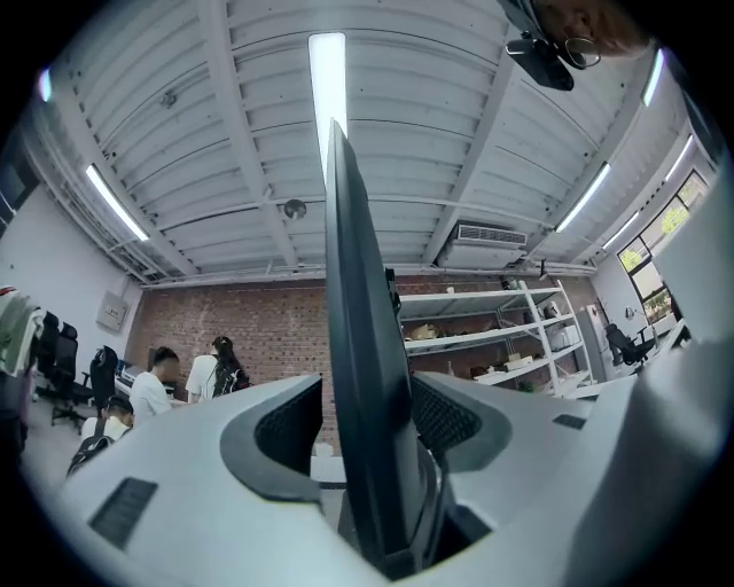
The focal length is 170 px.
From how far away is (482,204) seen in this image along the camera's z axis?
5.918 ft

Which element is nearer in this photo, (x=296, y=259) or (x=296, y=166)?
(x=296, y=166)

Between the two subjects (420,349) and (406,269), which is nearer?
(420,349)

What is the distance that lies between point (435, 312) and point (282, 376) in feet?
6.366

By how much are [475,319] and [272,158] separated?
9.822 ft

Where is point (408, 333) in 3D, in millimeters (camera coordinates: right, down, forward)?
(496, 503, 2029)

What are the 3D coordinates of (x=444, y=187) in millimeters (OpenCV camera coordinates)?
(837, -1142, 1634)

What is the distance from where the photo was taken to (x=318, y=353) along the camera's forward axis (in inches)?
74.70

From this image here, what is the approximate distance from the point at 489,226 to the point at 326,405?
313.0 cm

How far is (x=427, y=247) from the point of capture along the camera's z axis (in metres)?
2.465

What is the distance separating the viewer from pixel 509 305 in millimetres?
2094

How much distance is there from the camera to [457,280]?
98.14 inches

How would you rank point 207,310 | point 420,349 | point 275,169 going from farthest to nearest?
point 207,310 > point 420,349 > point 275,169

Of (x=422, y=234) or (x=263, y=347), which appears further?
(x=422, y=234)

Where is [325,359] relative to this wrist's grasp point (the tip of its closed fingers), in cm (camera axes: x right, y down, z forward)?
(-49.6, 72.5, 176.4)

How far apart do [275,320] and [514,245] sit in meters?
3.580

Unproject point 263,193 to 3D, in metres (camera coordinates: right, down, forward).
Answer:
(-1.014, -0.957, 1.394)

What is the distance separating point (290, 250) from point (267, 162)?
1176 millimetres

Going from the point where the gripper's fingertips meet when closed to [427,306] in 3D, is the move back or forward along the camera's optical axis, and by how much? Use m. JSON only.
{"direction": "forward", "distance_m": 1.677}

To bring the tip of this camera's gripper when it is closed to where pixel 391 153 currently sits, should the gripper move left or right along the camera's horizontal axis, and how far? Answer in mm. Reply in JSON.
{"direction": "right", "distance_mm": 207}

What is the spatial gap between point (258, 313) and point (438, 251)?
8.531 ft

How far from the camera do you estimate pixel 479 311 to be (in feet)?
7.063

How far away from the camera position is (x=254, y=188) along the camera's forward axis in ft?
4.156

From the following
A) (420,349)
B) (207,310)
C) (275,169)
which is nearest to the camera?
(275,169)

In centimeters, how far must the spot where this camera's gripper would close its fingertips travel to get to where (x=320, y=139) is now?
134.2

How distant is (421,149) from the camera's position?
1282mm

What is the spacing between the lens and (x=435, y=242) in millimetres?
2203
